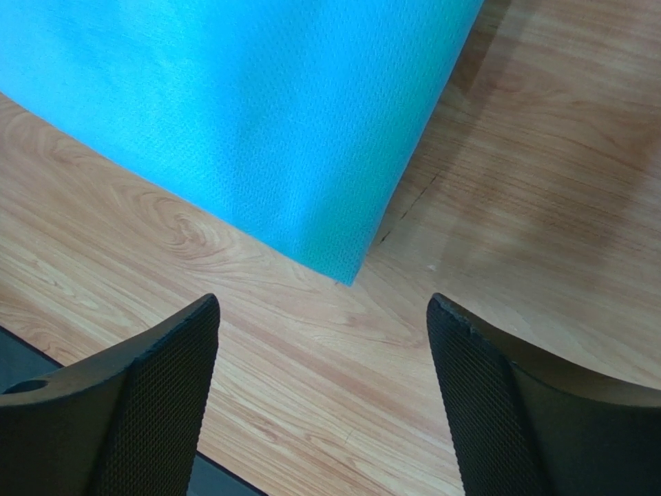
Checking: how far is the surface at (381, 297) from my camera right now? 17.1 centimetres.
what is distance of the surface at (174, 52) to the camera Its depth is about 13.2 centimetres.
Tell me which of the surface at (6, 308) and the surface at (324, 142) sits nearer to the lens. The surface at (324, 142).
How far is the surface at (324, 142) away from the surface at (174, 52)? Straight line: 5.3 centimetres.
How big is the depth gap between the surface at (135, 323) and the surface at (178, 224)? The surface at (135, 323) is 5.1 centimetres farther back.
